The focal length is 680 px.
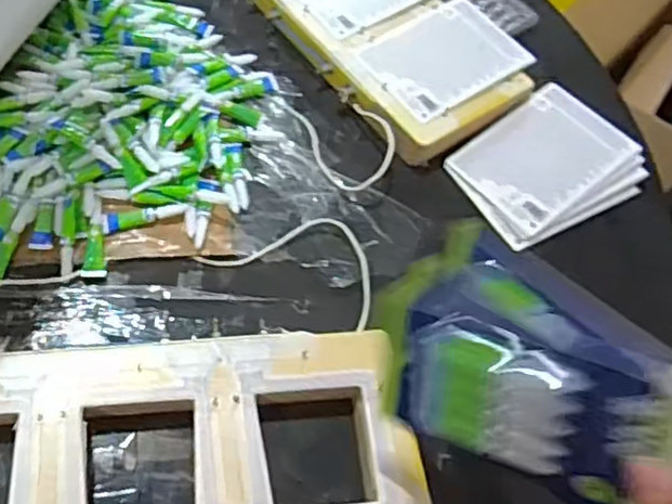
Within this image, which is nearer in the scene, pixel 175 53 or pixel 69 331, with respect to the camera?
pixel 69 331

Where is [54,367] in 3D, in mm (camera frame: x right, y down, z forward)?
(-223, 91, 518)

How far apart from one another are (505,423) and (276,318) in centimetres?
25.0

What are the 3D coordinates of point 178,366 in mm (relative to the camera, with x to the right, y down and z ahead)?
(-129, 91, 543)

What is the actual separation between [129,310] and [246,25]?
1.232ft

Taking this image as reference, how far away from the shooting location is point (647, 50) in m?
1.592

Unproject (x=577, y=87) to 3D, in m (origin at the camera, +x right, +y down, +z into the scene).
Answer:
(0.270, -0.194, 0.842)

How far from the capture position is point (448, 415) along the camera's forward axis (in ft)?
1.487

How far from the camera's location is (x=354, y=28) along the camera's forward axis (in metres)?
0.757

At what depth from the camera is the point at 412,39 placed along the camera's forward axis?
0.766 metres

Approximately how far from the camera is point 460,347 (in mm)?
431

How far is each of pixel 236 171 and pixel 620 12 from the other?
3.847 ft

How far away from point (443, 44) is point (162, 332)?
43.8 centimetres

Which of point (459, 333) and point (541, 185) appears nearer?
point (459, 333)

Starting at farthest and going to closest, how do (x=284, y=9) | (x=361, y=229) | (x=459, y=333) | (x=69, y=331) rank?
1. (x=284, y=9)
2. (x=361, y=229)
3. (x=69, y=331)
4. (x=459, y=333)

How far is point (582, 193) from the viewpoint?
742mm

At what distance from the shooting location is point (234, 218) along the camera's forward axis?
0.653 meters

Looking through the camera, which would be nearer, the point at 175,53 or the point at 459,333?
the point at 459,333

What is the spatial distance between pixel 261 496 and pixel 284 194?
0.948 ft

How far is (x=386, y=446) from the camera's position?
55.5cm

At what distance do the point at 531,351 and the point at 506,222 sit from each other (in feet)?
1.071

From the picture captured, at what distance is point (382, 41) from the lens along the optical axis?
0.755 metres

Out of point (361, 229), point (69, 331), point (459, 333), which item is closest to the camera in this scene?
point (459, 333)
